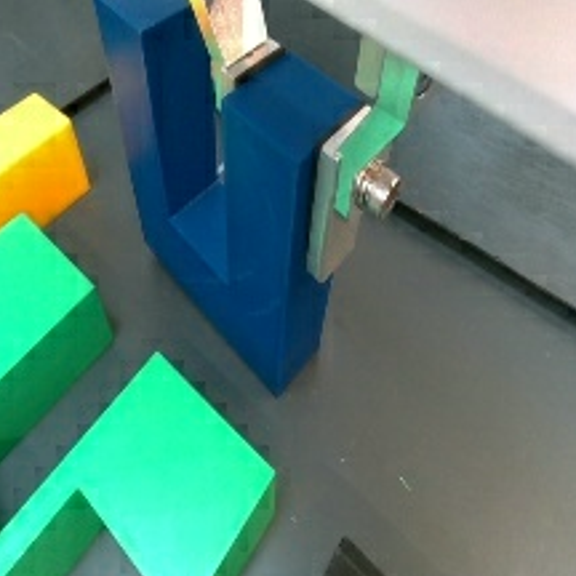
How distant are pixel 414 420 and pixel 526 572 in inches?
2.19

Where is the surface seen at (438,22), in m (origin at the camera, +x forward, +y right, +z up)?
(0.066, 0.023, 0.031)

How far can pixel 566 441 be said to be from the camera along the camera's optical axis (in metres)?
0.18

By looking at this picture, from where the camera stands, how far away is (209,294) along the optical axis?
0.652 ft

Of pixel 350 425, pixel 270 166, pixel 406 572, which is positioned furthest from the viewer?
pixel 350 425

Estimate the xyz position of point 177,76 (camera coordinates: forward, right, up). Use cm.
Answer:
(16.5, -4.4, 6.3)

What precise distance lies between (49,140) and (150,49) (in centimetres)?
10.8

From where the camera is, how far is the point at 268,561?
0.15 meters

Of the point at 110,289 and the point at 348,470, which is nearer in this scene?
the point at 348,470

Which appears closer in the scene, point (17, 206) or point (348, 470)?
point (348, 470)

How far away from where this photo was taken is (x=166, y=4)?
6.06 inches

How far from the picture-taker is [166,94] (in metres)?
0.17

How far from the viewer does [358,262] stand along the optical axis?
230 millimetres

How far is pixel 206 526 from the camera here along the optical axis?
0.13m

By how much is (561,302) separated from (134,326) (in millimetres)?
216

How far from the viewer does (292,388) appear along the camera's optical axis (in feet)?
0.62

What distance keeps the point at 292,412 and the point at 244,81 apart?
105 millimetres

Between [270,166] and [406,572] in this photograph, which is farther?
[406,572]

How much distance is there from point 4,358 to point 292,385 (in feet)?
0.39

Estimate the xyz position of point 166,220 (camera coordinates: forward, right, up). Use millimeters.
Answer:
(198, -58, 24)

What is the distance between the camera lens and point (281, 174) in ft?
0.40

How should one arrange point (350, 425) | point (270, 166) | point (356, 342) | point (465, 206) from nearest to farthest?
point (270, 166)
point (350, 425)
point (356, 342)
point (465, 206)

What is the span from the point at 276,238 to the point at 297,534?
0.282ft
